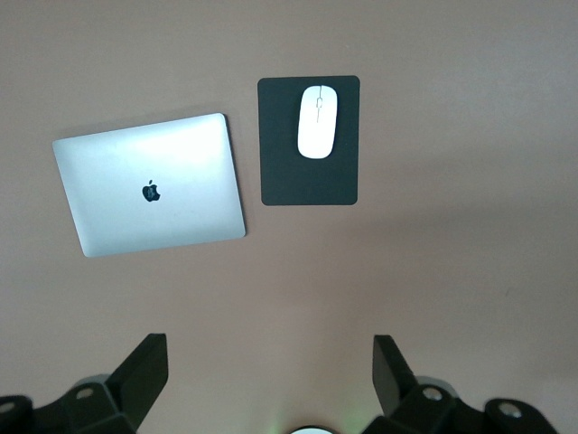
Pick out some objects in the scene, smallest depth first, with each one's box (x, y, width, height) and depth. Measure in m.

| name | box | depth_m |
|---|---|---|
| white computer mouse | [298, 86, 40, 73] | 0.548 |
| black mouse pad | [257, 76, 102, 129] | 0.594 |
| silver laptop | [53, 114, 193, 143] | 0.597 |

